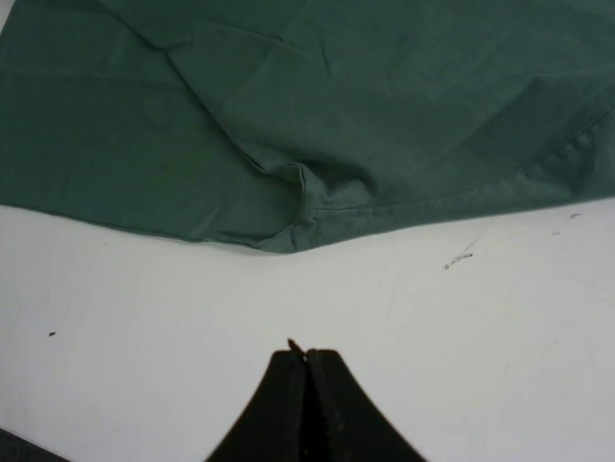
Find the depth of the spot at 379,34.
41 cm
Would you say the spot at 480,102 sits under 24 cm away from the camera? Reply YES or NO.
NO
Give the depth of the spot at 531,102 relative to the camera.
36 cm
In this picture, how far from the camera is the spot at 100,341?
41 cm
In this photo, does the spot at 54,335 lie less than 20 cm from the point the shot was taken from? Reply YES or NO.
NO
